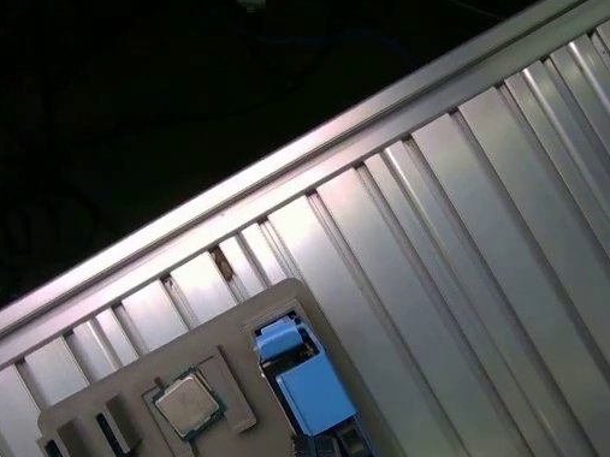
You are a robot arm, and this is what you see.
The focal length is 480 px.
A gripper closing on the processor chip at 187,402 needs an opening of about 4cm.
